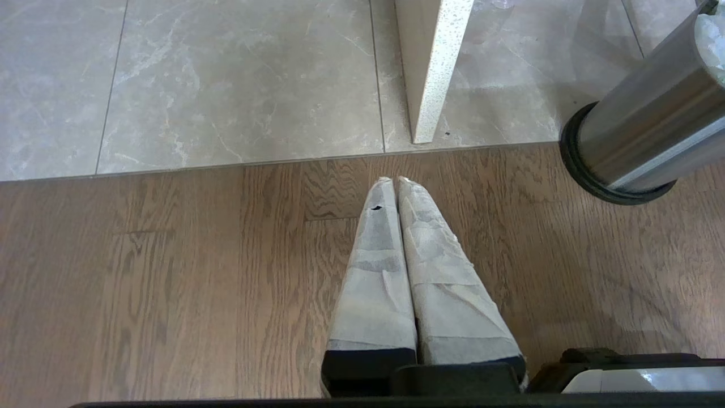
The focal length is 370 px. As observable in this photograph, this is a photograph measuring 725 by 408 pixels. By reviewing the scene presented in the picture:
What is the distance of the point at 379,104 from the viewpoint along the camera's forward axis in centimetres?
81.4

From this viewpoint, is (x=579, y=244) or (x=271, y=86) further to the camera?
(x=271, y=86)

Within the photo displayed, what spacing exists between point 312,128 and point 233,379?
0.513m

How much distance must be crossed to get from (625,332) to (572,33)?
2.196ft

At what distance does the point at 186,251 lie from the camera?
71.5 cm

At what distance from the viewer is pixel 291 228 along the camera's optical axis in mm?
727

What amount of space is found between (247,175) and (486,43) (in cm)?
62.5

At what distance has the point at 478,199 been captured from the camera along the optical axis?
2.421 feet

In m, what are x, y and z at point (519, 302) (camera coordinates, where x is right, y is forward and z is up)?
(0.289, 0.674, -0.168)

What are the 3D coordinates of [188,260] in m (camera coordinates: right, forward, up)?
(-0.335, 0.709, -0.095)

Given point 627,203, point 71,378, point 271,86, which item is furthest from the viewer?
point 271,86

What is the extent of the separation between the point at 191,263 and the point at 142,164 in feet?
0.826

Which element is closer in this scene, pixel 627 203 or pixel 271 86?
pixel 627 203

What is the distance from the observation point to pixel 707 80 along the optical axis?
1.562ft

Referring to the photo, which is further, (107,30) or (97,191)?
(107,30)

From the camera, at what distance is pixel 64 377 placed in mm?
648

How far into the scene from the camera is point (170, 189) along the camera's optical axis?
75.6cm

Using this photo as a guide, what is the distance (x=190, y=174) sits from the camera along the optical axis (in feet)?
2.517

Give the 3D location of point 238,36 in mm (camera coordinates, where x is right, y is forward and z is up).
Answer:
(-300, 884, 423)

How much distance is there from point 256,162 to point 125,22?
20.96 inches

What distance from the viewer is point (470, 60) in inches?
33.19

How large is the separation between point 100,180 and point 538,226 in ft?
2.950

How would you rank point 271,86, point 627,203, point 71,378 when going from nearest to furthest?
1. point 71,378
2. point 627,203
3. point 271,86
